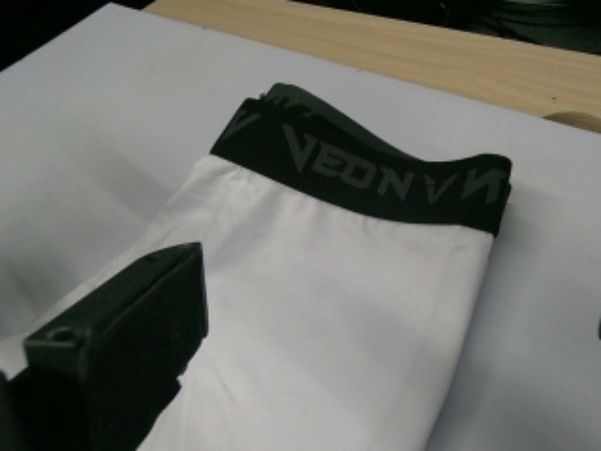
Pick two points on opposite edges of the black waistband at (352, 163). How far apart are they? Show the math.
Actual size ~ 14.2 cm
Edge pixels: (226, 130), (504, 204)
Size in pixels = sqrt((504 - 226)**2 + (204 - 130)**2) = 288 px
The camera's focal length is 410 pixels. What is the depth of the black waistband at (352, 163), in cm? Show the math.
Distance = focal length * actual size / size in pixels = 410 * 14.2 / 288 = 20.2 cm
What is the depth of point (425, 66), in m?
0.321
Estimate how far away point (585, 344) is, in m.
0.154
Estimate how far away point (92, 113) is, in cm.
34.9
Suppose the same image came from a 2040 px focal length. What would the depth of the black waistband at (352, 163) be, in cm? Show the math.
Distance = focal length * actual size / size in pixels = 2040 * 14.2 / 288 = 100.6 cm
